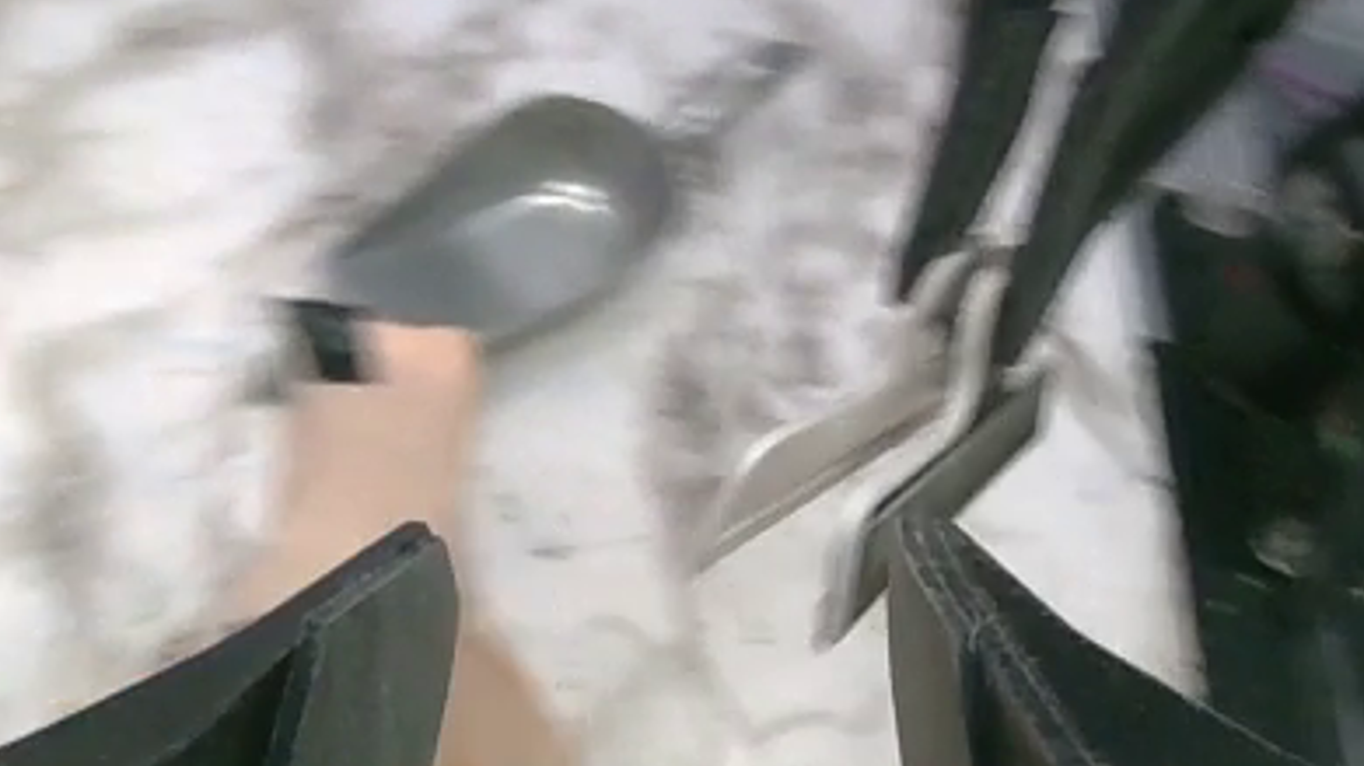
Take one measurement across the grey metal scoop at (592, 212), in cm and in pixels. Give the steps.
Real span ≈ 7.4 cm
Opposite edges: (521, 106), (632, 272)
Span in the image = √((632 − 521)² + (272 − 106)²) = 200 px
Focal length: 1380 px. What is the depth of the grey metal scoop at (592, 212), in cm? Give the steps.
Depth = focal length × real span ÷ span in the image = 1380 × 7.4 ÷ 200 = 51.1 cm
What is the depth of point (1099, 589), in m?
0.522
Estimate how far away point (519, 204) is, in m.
0.528
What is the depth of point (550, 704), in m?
0.429
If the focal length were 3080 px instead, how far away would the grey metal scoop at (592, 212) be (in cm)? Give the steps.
Depth = focal length × real span ÷ span in the image = 3080 × 7.4 ÷ 200 = 114.0 cm
